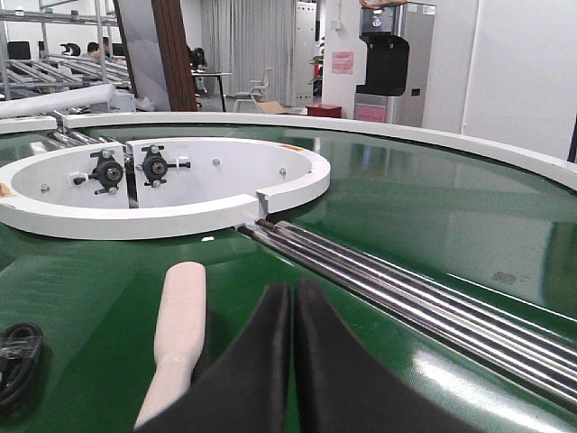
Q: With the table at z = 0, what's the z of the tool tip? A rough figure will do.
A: The fingertips are 189 mm off the table.
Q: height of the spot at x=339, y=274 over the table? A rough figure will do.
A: Measured up from the table, the spot at x=339, y=274 is at 0 mm.
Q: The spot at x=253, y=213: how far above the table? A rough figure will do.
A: The spot at x=253, y=213 is 19 mm above the table.
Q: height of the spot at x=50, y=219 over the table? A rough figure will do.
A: The spot at x=50, y=219 is 31 mm above the table.
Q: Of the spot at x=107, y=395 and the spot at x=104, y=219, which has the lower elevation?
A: Of the spot at x=107, y=395 and the spot at x=104, y=219, the spot at x=107, y=395 is lower.
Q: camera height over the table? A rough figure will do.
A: The lens's height over the table is 256 mm.
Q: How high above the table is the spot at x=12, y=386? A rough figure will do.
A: Relative to the table, the height of the spot at x=12, y=386 is 21 mm.
